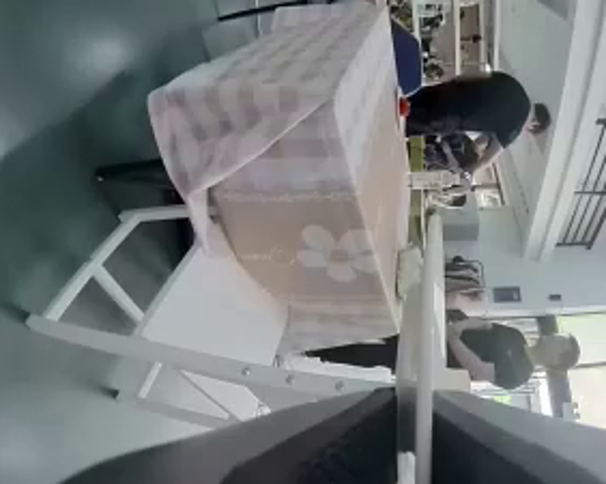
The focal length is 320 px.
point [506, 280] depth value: 15ft
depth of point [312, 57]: 2ft
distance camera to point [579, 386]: 11ft
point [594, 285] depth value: 12ft
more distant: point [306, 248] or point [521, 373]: Point [521, 373]
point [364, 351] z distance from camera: 6ft
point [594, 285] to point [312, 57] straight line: 18ft
